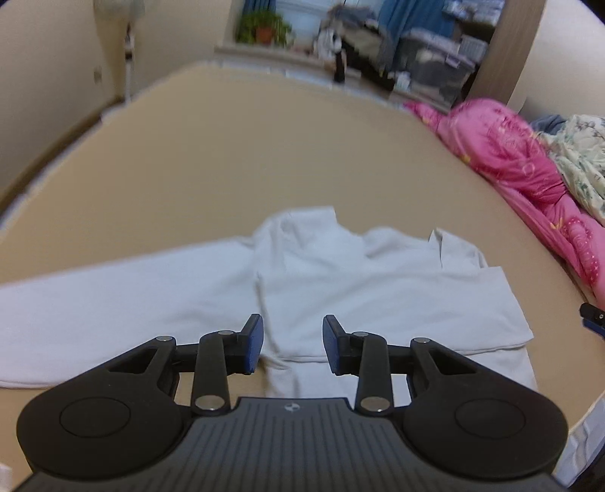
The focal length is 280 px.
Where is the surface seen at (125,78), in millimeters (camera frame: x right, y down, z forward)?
(-1218, -1239, 1427)

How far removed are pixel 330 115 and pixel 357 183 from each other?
1.430 feet

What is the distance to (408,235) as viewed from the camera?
0.470 meters

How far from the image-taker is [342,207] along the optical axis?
1.553ft

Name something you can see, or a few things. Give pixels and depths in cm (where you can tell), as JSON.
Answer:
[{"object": "pink quilt", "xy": [521, 170], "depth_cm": 81.3}, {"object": "white long-sleeved garment", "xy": [340, 287], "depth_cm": 30.7}, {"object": "potted plant", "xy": [264, 30], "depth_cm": 168.0}, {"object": "floral blanket", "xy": [578, 155]}]

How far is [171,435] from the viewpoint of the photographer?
0.046 metres

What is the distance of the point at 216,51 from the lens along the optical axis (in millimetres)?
1526

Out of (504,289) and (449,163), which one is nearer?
(504,289)

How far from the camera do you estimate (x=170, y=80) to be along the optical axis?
0.823m

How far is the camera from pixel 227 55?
156.4 cm

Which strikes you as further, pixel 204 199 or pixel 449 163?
pixel 449 163

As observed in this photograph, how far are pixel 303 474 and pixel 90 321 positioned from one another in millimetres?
284

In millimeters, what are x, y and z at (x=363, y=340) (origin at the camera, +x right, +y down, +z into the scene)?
(25, 34, 102)

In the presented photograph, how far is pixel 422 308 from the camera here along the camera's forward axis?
0.324 m

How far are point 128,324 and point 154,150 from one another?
0.365 m

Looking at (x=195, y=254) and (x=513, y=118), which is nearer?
(x=195, y=254)

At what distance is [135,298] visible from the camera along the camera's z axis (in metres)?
0.261

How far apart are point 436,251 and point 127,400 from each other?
46.5cm
